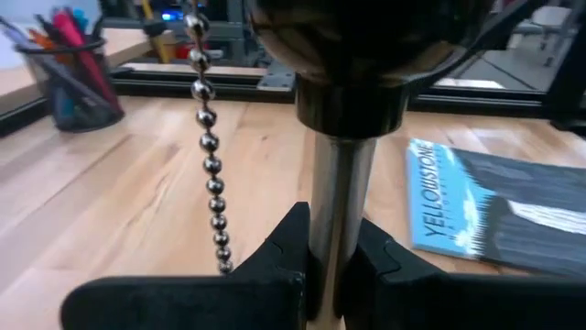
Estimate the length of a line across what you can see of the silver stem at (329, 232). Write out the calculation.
Physical size: about 1.1 cm
Edges: (309, 231), (357, 234)
Apparent size = sqrt((357 - 309)^2 + (234 - 231)^2) = 48 px
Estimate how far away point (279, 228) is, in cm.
8.2
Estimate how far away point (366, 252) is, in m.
0.068
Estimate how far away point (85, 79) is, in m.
0.338
